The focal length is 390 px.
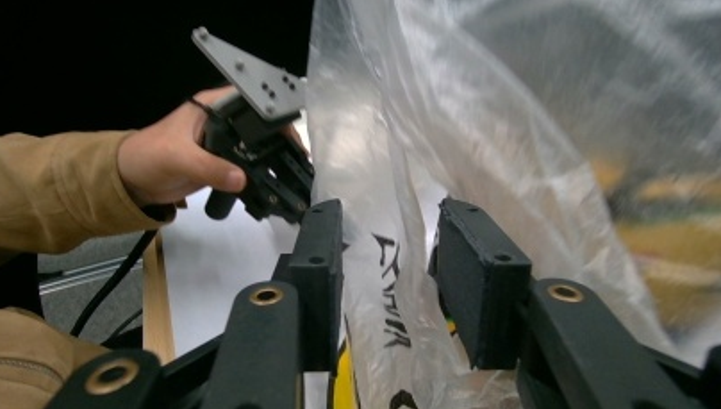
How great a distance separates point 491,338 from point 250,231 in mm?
390

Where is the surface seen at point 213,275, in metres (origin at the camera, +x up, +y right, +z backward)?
(-0.070, -0.145, -0.380)

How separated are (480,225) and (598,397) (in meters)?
0.046

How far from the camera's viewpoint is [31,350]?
26.4 cm

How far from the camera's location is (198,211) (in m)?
0.467

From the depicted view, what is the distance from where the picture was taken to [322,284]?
7.5 cm

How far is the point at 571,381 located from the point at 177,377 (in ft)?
0.190

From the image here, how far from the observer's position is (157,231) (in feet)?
1.449

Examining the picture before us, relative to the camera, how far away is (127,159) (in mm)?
296

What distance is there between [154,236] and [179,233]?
2.6 cm

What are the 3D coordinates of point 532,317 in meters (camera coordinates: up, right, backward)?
(-0.020, 0.031, -0.069)

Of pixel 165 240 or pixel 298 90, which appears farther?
pixel 165 240

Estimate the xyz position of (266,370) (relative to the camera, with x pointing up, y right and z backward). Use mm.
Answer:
(-22, -12, -51)

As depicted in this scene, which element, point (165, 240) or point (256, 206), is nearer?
point (256, 206)

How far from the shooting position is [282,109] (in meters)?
0.254

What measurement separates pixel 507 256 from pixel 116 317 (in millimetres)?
1348

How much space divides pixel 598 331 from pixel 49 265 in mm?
1699

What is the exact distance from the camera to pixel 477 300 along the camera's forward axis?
0.252ft

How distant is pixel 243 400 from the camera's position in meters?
0.046

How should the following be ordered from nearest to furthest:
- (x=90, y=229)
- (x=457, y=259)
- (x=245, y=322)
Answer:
(x=245, y=322)
(x=457, y=259)
(x=90, y=229)

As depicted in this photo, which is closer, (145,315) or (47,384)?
(47,384)

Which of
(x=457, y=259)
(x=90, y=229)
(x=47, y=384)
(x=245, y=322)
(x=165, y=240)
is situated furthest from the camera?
(x=165, y=240)

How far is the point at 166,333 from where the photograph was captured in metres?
0.330
